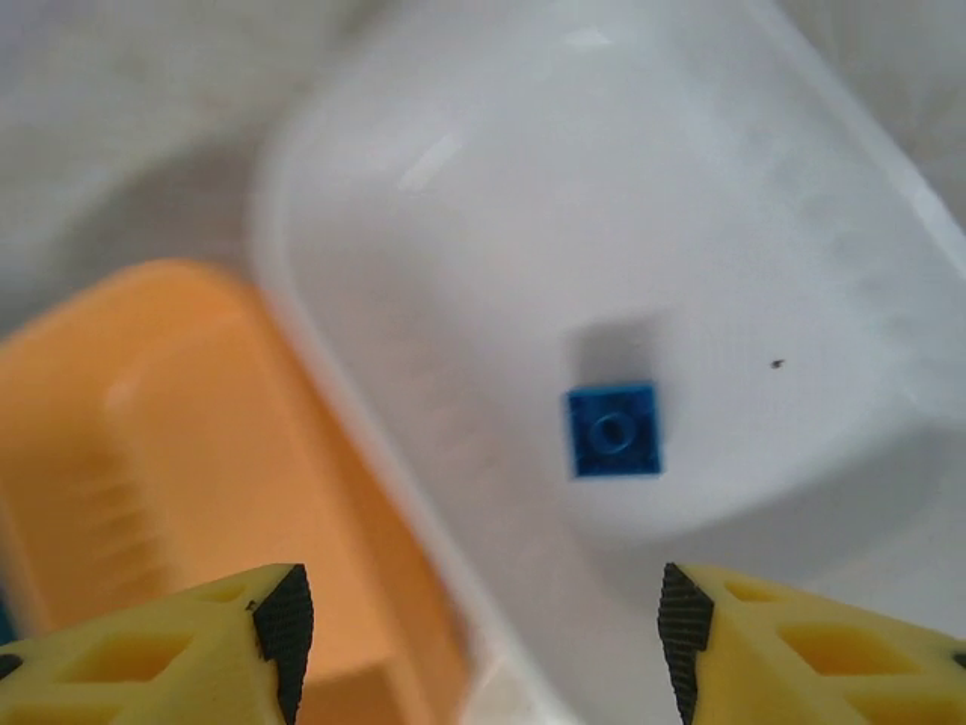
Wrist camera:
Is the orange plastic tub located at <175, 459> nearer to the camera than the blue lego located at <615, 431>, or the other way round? the blue lego
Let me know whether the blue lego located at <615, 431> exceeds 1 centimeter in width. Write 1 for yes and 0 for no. 1
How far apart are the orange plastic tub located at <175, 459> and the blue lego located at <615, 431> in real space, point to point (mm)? roughly 222 millimeters
